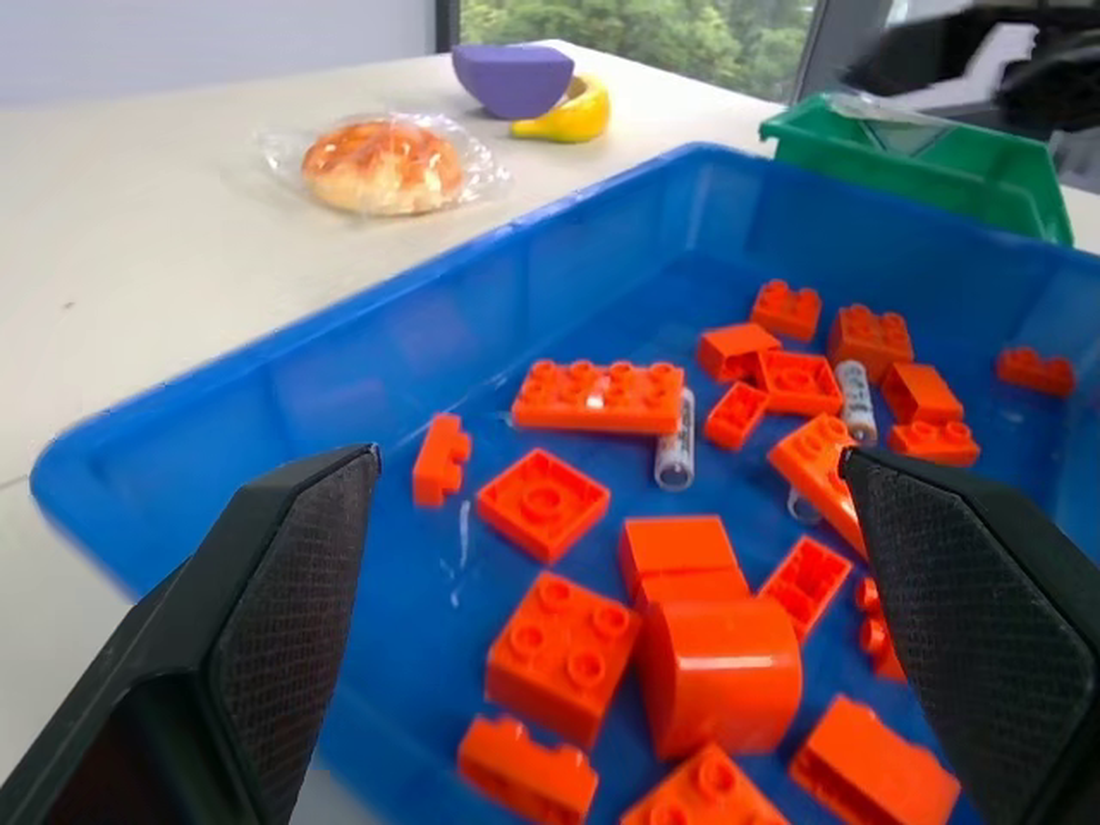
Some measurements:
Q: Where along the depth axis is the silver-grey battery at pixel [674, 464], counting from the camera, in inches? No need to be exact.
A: around 9 in
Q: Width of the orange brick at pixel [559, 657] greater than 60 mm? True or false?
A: false
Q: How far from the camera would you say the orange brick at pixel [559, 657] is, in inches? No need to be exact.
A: around 7 in
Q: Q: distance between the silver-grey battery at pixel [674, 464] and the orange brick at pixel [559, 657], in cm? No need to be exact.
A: around 9 cm
